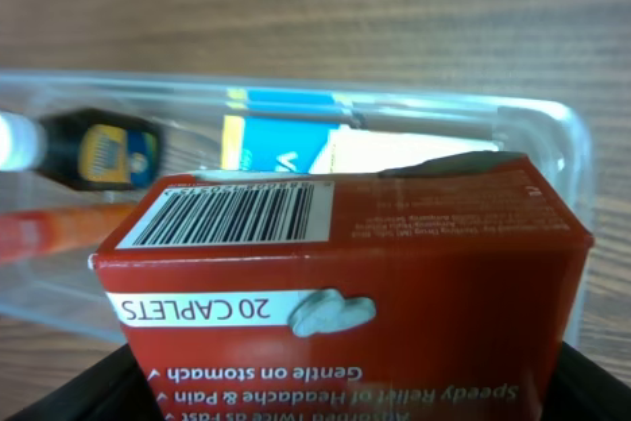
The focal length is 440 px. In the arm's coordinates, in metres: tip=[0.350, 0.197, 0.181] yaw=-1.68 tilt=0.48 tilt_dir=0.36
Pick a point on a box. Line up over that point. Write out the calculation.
Box: pixel (336, 297)
Spot straight below the gripper: (341, 337)
Offset right in the picture ≈ 0.008 m
Offset up in the picture ≈ 0.019 m
Picture right, in the arm's axes = (cos(yaw), sin(yaw)) = (cos(-1.68), sin(-1.68)) = (-0.109, -0.994)
Picture up, in the arm's axes = (-sin(yaw), cos(yaw)) = (0.994, -0.109)
Move = offset right · picture right + offset up · picture up = 0.008 · (-0.109, -0.994) + 0.019 · (0.994, -0.109) = (0.018, -0.010) m
Goal = tip + move = (0.350, 0.197) + (0.018, -0.010) = (0.368, 0.187) m
Distance to move = √(0.018² + (-0.010)²) = 0.021 m
Already lined up (within 0.02 m)? 0.021 ≥ 0.02, so no
